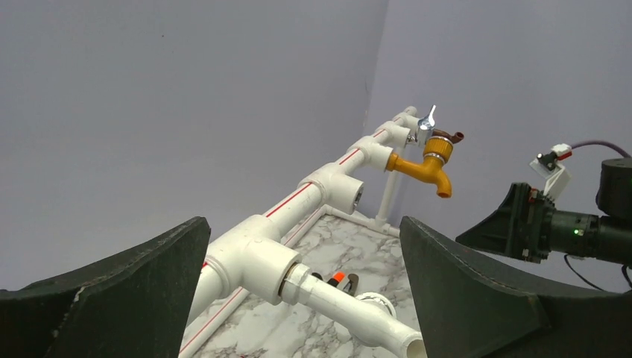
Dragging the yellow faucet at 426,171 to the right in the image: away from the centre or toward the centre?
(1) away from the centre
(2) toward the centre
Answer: 1
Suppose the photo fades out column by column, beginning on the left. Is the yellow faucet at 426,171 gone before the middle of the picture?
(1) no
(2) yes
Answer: 1
